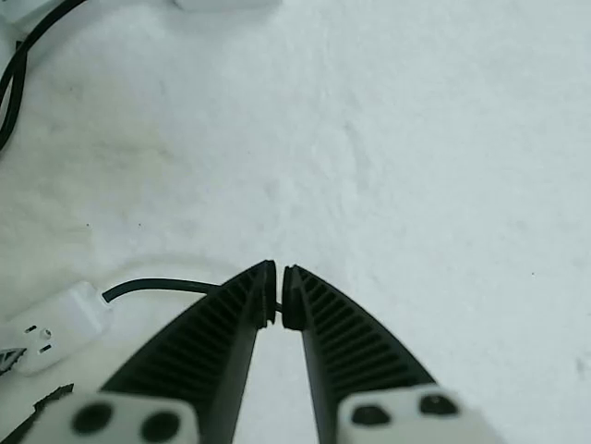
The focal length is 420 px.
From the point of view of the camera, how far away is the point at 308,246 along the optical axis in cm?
21.6

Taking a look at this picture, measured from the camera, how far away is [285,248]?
21.6 cm

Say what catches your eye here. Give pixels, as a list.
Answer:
- black cord (158,284)

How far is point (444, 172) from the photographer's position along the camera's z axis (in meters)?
0.207

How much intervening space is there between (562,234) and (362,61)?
13.4cm

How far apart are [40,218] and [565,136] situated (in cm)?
26.2

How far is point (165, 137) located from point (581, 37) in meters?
0.200

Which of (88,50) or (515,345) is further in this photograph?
(515,345)

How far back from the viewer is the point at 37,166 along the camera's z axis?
8.10 inches

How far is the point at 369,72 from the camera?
19.7cm

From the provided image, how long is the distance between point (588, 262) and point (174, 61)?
230mm

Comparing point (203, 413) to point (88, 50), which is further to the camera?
point (88, 50)

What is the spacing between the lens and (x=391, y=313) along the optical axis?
0.736 ft

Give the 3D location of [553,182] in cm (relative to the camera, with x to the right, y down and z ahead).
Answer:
(13.0, -1.6, 20.8)

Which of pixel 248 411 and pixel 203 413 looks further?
pixel 248 411

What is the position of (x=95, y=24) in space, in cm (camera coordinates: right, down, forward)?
(-8.8, -8.7, 19.1)

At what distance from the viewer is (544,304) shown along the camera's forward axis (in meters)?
0.223

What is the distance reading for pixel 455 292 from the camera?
0.221 m
